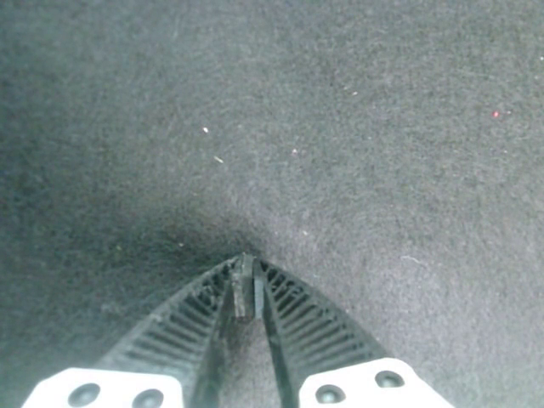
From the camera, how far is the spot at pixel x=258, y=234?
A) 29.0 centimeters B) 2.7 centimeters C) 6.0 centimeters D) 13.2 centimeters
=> D
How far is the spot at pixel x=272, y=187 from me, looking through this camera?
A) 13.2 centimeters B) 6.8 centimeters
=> A
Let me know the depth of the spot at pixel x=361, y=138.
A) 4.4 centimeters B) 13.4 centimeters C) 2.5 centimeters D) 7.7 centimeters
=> B
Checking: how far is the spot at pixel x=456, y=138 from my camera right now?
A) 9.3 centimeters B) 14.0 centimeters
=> B
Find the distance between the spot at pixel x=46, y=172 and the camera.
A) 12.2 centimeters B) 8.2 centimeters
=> A
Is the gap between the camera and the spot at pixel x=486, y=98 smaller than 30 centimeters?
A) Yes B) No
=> A
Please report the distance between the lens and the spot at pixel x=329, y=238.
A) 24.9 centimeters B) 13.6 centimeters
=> B
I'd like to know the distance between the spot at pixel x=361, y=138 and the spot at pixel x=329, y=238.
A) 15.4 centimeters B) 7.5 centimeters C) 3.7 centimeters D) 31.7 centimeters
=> C
